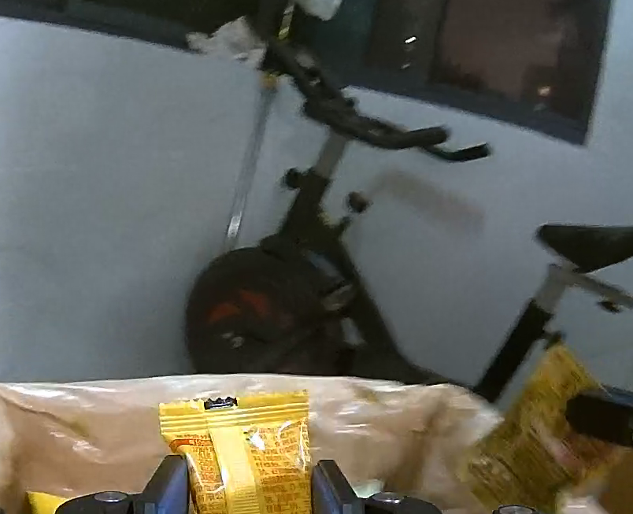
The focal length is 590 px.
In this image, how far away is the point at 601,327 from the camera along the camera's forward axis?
4.104ft

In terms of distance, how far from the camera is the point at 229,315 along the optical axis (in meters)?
1.469

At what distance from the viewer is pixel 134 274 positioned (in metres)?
1.422

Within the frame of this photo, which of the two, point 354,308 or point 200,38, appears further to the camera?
point 200,38

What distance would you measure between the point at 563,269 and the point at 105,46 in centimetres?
105.2

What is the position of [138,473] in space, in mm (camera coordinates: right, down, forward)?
(-93, 113, 285)

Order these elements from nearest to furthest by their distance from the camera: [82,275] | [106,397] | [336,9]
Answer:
[106,397]
[82,275]
[336,9]

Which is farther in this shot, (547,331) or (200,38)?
(200,38)

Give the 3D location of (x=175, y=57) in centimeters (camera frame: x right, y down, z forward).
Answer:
(-33.2, -49.7, 136.3)

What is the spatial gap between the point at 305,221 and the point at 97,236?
0.478 meters

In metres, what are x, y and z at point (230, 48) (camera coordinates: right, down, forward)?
(-0.224, -0.582, 1.554)

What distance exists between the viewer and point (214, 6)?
1.578 m

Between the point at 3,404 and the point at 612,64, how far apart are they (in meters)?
1.416

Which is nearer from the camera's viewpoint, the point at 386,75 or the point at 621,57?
the point at 621,57

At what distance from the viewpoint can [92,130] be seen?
47.34 inches

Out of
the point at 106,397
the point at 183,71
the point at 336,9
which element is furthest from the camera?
the point at 336,9

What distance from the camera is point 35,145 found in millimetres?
1077

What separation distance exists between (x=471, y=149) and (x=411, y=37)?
48.6 centimetres

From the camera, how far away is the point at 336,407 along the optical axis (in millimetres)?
342

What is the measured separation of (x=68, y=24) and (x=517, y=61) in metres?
1.092

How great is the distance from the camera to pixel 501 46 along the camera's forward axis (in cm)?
146.4

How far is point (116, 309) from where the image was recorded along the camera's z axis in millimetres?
1399

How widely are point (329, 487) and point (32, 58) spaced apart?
1141 mm
